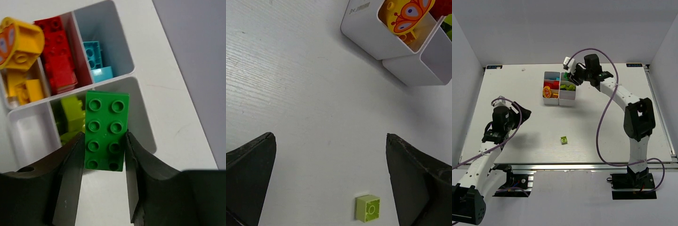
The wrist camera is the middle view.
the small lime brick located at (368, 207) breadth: 0.038 m
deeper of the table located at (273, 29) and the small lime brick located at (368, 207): The small lime brick
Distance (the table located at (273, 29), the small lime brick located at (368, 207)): 0.277 m
